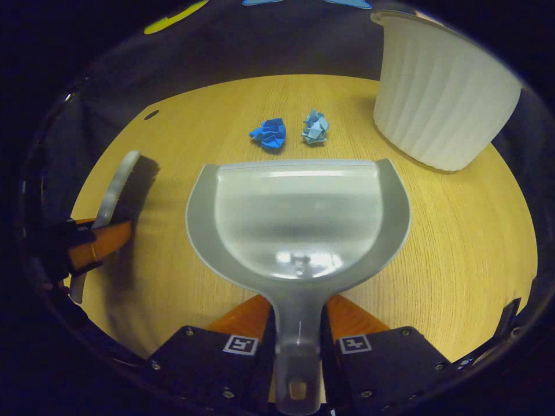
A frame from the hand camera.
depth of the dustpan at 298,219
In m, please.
around 0.166 meters
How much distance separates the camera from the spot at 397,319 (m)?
around 0.119 meters
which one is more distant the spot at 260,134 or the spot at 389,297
the spot at 260,134
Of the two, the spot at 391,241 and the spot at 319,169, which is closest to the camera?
the spot at 391,241
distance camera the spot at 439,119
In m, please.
around 0.120 meters
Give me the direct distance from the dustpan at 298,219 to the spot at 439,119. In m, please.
around 0.202 meters
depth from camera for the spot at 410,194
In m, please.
around 0.179 meters
